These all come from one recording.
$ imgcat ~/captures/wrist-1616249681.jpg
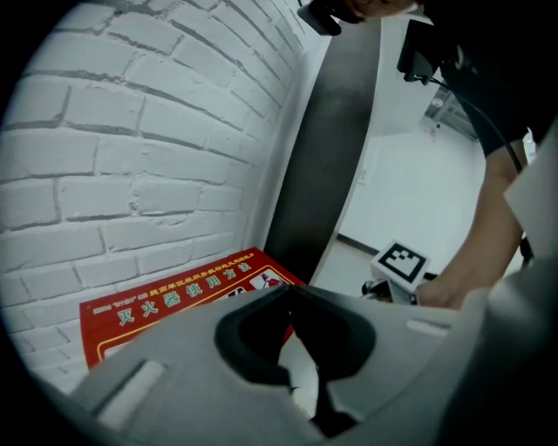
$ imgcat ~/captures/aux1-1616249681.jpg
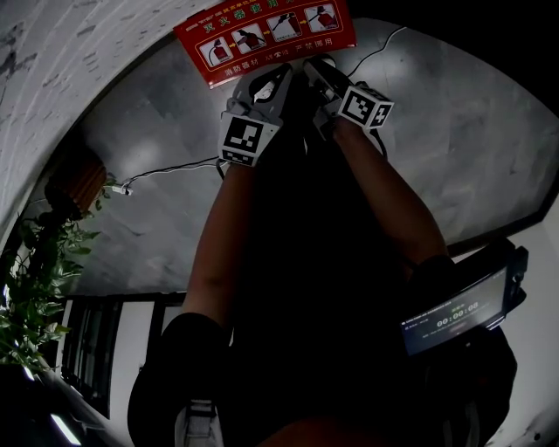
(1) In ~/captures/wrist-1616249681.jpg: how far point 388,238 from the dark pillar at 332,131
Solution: About 90.5 cm.
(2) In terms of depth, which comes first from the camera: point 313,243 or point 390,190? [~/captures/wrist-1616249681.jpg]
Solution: Point 313,243.
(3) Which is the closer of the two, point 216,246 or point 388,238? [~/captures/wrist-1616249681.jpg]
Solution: Point 216,246.
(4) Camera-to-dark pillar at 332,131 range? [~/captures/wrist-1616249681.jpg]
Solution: About 33.3 cm.
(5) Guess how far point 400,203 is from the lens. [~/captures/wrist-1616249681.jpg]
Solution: About 80.6 cm.
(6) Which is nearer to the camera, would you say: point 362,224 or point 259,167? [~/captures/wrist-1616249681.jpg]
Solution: Point 259,167.
